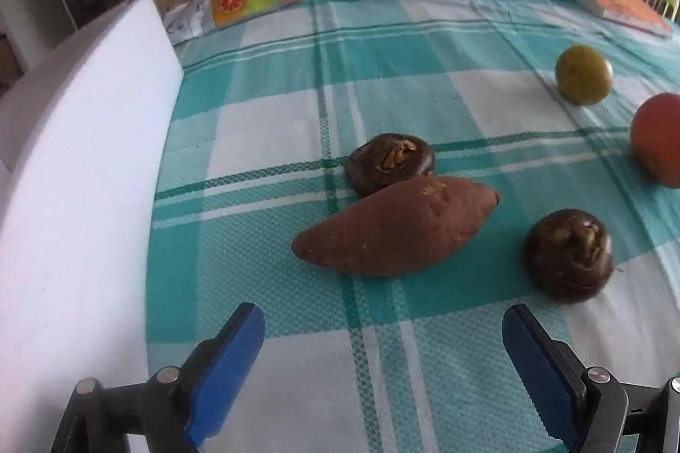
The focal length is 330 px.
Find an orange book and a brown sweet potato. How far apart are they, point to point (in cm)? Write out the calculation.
Orange book: pixel (611, 3), depth ~ 32.8 cm
Brown sweet potato: pixel (402, 229), depth ~ 12.6 cm
Gap across the image ~ 48.4 cm
Depth gap = 32.8 - 12.6 = 20.2 cm
Straight-line distance = sqrt(gap across the image**2 + depth gap**2) = sqrt(48.4**2 + 20.2**2) = 52.4 cm
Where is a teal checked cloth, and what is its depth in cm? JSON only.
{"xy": [381, 424], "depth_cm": 11.5}
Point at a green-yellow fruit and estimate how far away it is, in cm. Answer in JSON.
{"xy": [584, 74], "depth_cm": 19.1}
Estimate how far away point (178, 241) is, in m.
0.161
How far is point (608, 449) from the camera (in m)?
0.041
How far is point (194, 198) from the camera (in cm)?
17.7
